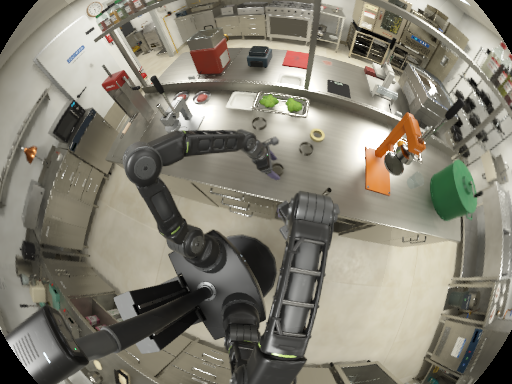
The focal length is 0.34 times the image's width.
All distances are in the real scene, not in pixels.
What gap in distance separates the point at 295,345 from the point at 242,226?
1.509 metres

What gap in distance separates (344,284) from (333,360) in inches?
36.25

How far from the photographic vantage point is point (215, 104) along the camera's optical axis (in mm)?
1012

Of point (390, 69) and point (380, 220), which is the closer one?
point (380, 220)

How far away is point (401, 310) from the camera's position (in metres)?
1.164

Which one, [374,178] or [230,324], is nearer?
[230,324]

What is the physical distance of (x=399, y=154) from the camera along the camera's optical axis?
0.532m

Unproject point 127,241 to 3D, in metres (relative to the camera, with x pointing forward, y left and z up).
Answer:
(1.683, 1.573, -0.606)

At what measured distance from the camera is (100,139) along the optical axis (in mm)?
1639

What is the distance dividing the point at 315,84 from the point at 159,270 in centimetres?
222.8

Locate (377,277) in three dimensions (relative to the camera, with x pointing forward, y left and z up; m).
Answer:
(1.353, -1.255, -0.883)

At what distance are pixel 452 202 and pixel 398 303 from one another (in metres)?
1.455

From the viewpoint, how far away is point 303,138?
34.46 inches

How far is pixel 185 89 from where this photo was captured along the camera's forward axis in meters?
1.096

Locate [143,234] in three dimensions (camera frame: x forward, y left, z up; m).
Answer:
(1.698, 1.302, -0.492)

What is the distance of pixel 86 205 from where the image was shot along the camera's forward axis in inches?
63.20

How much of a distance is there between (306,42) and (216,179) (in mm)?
3770

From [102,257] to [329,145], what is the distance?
9.372 feet

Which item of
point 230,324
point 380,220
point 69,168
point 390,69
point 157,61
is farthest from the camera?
point 157,61

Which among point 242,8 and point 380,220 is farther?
point 242,8

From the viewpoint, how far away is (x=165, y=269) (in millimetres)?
1559

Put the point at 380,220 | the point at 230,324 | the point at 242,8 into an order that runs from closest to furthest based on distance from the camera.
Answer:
the point at 230,324 → the point at 380,220 → the point at 242,8

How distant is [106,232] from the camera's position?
1.740 m
